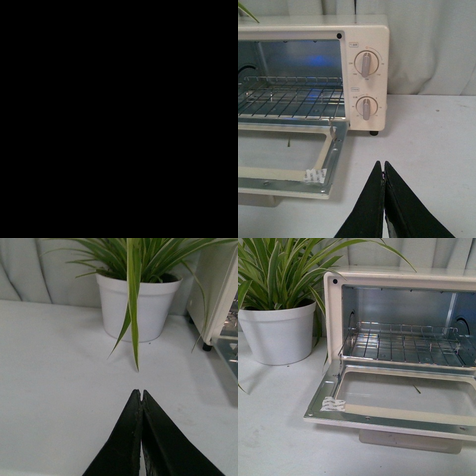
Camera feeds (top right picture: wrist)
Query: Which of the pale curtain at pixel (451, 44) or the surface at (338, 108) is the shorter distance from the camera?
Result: the surface at (338, 108)
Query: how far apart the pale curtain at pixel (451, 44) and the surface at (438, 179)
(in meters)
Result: about 0.323 m
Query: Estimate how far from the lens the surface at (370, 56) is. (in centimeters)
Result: about 28.3 cm
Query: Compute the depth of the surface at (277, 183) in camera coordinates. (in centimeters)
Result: about 24.3 cm
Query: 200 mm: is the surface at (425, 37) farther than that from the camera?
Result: yes
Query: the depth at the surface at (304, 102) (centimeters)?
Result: about 43.3 cm
